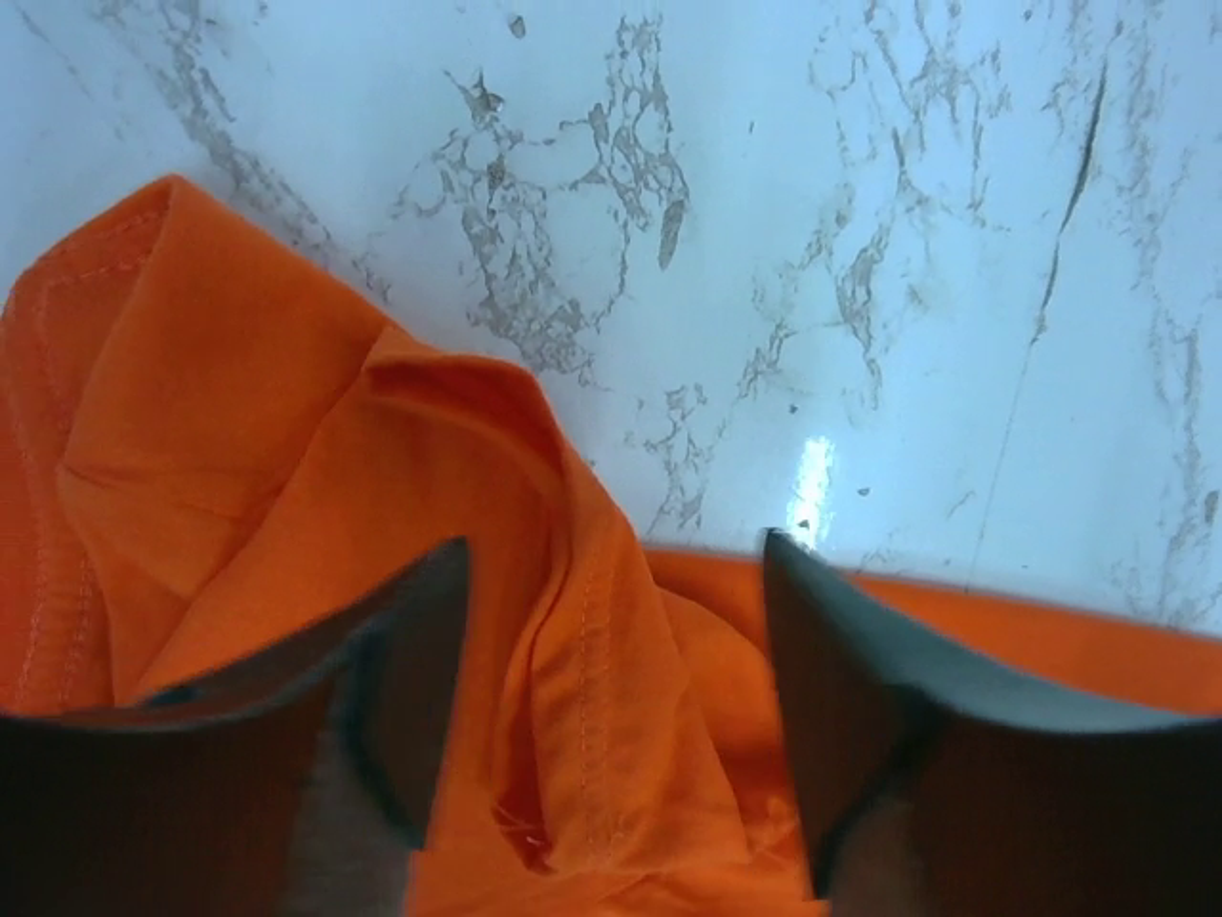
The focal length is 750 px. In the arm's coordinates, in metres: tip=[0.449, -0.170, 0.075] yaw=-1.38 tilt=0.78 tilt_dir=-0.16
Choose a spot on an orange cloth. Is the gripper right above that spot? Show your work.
Orange cloth: pixel (231, 444)
Going straight down, the gripper lands at: (583, 529)
Error right in the image ≈ -0.073 m
Error up in the image ≈ 0.020 m
Image right, in the arm's axes = (cos(yaw), sin(yaw)) = (cos(-1.38), sin(-1.38)) = (0.190, -0.982)
Image up, in the arm's axes = (-sin(yaw), cos(yaw)) = (0.982, 0.190)
Move = error right × image right + error up × image up = -0.073 × (0.190, -0.982) + 0.020 × (0.982, 0.190) = (0.006, 0.075) m
Target = tip + move = (0.449, -0.170) + (0.006, 0.075) = (0.455, -0.095) m
Distance to move = √(0.006² + 0.075²) = 0.075 m
Lined up (within 0.02 m)? 0.075 ≥ 0.02, so no
